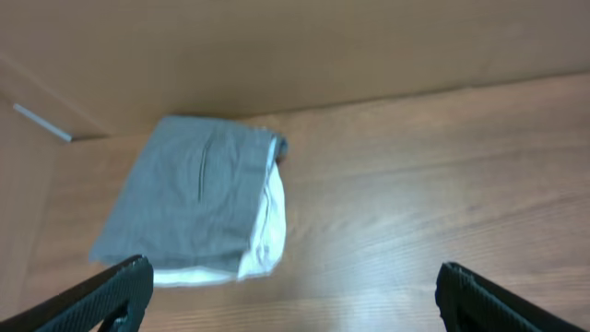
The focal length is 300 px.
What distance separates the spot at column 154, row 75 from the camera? ~514 millimetres
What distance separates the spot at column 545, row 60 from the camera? ~600 millimetres
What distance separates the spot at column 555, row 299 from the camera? ~470 millimetres
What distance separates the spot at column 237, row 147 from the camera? ~497 millimetres
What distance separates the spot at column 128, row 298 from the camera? ~83 millimetres
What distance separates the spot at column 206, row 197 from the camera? ~481 millimetres
